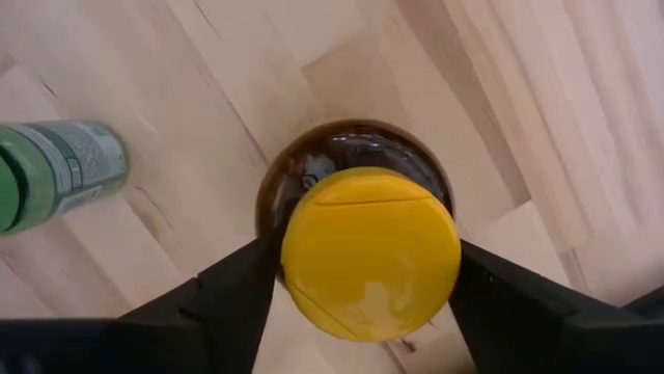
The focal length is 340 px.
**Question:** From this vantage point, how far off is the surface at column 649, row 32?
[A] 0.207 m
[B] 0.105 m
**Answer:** A

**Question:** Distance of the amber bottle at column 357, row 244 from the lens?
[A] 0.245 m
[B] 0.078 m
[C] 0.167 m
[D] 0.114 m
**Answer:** B

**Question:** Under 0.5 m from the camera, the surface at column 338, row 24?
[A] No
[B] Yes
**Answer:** B

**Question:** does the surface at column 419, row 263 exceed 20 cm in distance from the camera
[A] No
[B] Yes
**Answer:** A

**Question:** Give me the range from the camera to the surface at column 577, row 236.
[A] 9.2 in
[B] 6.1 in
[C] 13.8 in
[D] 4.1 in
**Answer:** A

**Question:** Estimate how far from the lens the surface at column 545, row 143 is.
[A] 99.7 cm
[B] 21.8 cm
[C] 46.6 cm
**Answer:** B

